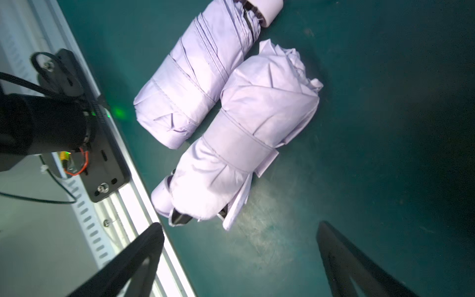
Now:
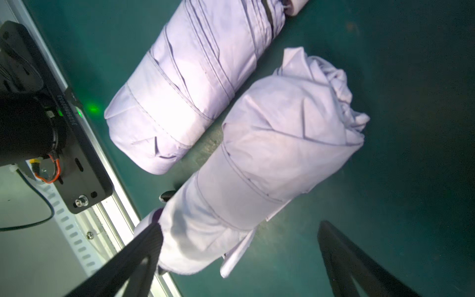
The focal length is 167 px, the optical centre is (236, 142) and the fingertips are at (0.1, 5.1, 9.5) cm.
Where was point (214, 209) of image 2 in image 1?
[216, 150]
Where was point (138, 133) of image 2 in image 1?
[159, 111]
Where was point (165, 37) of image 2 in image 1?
[180, 44]
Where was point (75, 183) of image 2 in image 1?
[99, 173]
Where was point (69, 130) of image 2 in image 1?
[99, 127]
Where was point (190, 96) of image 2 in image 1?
[198, 81]
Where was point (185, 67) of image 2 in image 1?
[194, 61]
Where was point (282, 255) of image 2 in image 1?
[278, 218]
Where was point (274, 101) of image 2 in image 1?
[252, 68]
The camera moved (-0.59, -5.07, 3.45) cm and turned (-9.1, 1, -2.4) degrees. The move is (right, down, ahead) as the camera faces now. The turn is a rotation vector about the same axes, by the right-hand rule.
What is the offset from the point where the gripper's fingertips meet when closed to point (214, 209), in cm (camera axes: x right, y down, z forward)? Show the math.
Same point in image 1: (216, 150)
Lens distortion: small
Corrected for the turn = (216, 150) rotated by (9.1, -1, 2.4) degrees = (213, 122)
Disparity in y = 122 - 209 = -87 px
Pixels from centre = 122 - 142 = -20 px
Depth = (focal length · move down - pixels from centre · move ahead) / disparity = (167 · (-5.07) - (-20) · 3.45) / (-87) = (-846.69 - (-69)) / (-87) = -777.69 / (-87) = 8.9 cm
Right of the camera ≈ -1.2 cm
Down from the camera ≈ 3.3 cm
From the fingertips = (right, down, depth) - fingertips = (-1.2, 3.3, 8.9) - (0.1, 5.1, 9.5) = (-1.3, -1.8, -0.6) cm
Would closing now pinch that exact spot? maybe
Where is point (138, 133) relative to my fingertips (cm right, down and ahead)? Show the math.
Same point in image 1: (159, 111)
Lens distortion: small
Corrected for the turn = (159, 111) rotated by (9.1, -1, 2.4) degrees = (154, 79)
Disparity in y = 79 - 133 = -54 px
Pixels from centre = 79 - 142 = -63 px
Depth = (focal length · move down - pixels from centre · move ahead) / disparity = (167 · (-5.07) - (-63) · 3.45) / (-54) = (-846.69 - (-217.35)) / (-54) = -629.34 / (-54) = 11.7 cm
Right of the camera = (x - centre x) · depth / focal length = (138 - 236) · 11.7 / 167 = -6.9 cm
Down from the camera = (y - centre y) · depth / focal length = (133 - 142) · 11.7 / 167 = -0.6 cm
From the fingertips = (right, down, depth) - fingertips = (-6.9, -0.6, 11.7) - (0.1, 5.1, 9.5) = (-7.0, -5.7, 2.2) cm
Would closing now pinch that exact spot? no
